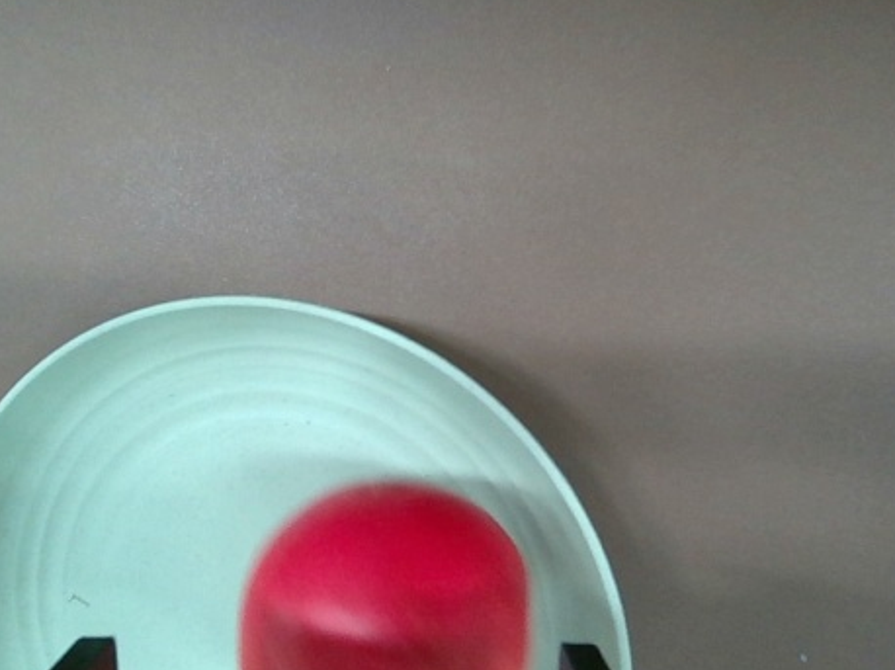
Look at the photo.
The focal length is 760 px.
Question: After exchanging the two side halves of this picture, would the left half contain the part of the pale green plate @ (157, 440)?
Answer: no

Question: Which way should a virtual pan shift the view, left or right, so that the pale green plate @ (157, 440) drifts toward the centre?
Answer: left

